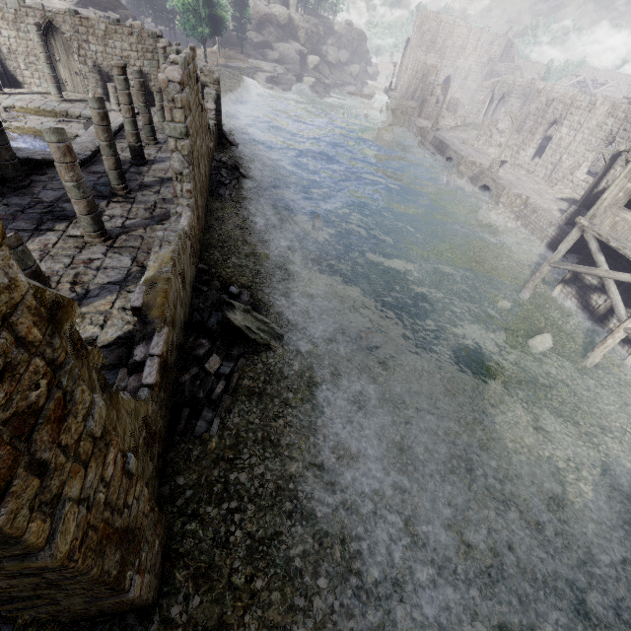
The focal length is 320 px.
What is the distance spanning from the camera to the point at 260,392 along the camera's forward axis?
32.6ft

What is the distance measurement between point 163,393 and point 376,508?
6.19 metres

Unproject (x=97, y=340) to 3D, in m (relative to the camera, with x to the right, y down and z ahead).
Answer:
(-5.27, 0.61, 7.61)

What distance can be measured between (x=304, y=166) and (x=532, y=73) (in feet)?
244

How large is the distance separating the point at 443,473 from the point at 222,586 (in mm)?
6641

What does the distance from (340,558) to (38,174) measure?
58.0 feet

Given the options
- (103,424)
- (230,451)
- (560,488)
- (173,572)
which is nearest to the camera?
(103,424)

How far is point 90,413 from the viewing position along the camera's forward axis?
304cm

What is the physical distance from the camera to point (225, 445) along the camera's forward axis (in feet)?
27.3

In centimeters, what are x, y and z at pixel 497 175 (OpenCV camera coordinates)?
(1647, -1263, 2856)

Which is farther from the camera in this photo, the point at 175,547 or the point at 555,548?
the point at 555,548

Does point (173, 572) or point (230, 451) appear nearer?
point (173, 572)

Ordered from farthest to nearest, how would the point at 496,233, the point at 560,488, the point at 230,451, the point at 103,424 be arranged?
the point at 496,233, the point at 560,488, the point at 230,451, the point at 103,424

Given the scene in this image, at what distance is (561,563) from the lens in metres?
8.30

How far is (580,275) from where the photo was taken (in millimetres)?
16906

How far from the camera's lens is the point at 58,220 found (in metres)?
11.0

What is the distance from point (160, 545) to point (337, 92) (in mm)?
68841

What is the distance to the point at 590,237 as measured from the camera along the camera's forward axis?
14578 mm

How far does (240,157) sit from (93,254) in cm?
1957

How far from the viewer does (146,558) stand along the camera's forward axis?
5.01 m

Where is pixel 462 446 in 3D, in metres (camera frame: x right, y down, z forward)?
(4.88, 4.33, 10.45)

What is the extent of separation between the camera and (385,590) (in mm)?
7105

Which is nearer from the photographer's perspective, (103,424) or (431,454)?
(103,424)
